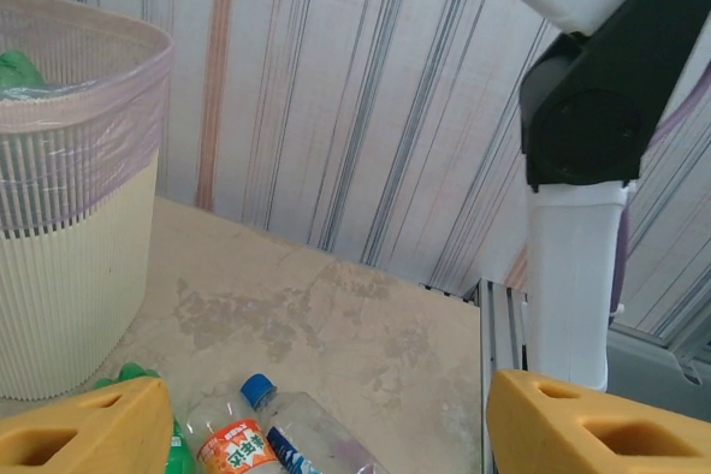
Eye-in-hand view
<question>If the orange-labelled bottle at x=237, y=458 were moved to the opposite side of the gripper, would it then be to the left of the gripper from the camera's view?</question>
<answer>no</answer>
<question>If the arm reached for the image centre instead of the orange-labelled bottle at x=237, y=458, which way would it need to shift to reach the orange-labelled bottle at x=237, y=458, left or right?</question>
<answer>left</answer>
